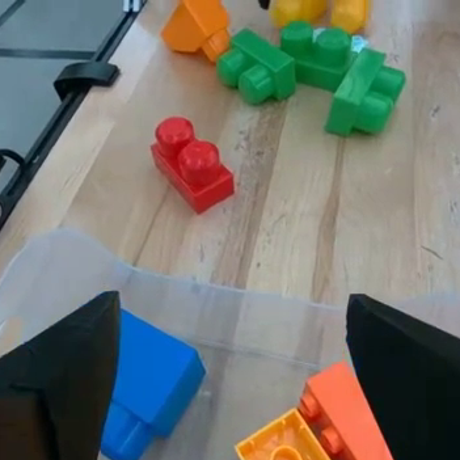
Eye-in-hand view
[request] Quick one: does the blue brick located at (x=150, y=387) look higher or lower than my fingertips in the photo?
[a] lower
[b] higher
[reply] a
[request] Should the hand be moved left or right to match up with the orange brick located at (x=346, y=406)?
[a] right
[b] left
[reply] a
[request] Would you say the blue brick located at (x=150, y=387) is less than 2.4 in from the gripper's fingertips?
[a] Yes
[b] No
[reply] b
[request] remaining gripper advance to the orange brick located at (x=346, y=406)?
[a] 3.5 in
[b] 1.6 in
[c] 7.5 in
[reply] b
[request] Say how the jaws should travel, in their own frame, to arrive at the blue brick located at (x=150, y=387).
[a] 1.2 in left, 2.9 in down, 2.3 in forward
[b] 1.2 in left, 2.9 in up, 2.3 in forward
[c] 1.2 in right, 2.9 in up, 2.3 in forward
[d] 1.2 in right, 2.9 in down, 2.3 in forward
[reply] a
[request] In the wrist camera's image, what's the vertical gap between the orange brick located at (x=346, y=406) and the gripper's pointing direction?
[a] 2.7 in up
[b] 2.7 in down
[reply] b
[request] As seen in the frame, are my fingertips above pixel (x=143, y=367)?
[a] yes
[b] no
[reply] a
